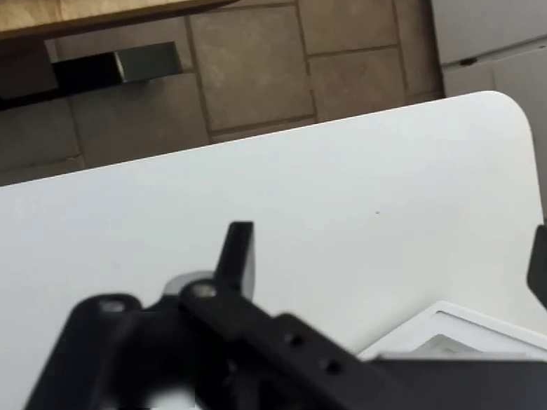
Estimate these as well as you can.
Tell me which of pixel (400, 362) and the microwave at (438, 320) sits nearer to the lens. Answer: That would be pixel (400, 362).
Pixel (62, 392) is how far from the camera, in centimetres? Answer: 8.8 centimetres or so.
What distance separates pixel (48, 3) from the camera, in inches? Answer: Approximately 20.0 inches.
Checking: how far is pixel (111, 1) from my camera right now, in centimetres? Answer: Looks like 52.5 centimetres.
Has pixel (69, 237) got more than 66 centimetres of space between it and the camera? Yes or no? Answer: no
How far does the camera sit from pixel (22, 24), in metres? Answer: I'd say 0.502 metres.
